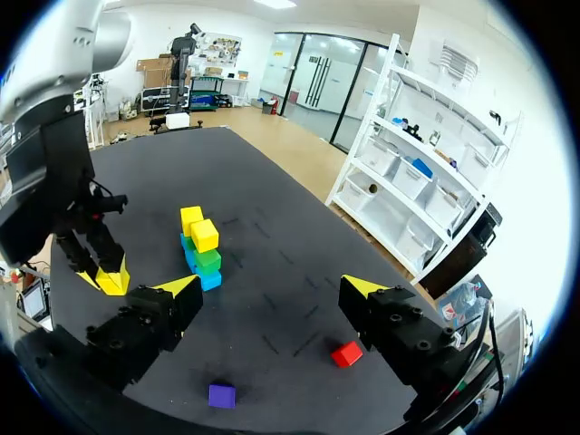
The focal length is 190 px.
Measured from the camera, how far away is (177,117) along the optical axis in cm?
193.9

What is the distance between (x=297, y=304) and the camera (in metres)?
0.286

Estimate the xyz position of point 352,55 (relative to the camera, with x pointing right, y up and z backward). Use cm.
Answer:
(126.5, 262.4, -223.9)

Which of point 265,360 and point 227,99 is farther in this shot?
point 227,99

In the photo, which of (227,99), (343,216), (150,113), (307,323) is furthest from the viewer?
(227,99)

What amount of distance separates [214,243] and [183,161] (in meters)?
0.372

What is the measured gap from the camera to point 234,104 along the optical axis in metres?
3.752

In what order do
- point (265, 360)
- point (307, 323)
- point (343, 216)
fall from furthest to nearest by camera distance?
1. point (343, 216)
2. point (307, 323)
3. point (265, 360)

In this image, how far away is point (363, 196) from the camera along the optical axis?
1490 mm

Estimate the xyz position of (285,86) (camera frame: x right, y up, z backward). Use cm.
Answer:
(15.5, 270.2, -351.3)

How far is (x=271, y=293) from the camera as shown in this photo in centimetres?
29.1

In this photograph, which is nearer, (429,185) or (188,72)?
(429,185)

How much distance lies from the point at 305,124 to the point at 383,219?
2755 mm

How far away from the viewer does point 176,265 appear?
276 mm

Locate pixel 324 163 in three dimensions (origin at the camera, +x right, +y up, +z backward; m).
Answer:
(0.669, 0.681, -2.617)

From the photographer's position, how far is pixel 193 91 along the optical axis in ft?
10.098

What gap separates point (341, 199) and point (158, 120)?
2.627 meters

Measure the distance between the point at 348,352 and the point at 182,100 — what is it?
9.404 ft

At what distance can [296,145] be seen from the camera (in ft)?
9.321

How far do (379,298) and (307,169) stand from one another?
2.342 m

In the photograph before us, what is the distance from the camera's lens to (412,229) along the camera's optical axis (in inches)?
51.05

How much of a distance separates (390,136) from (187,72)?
11.560 feet

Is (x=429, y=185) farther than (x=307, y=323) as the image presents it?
Yes
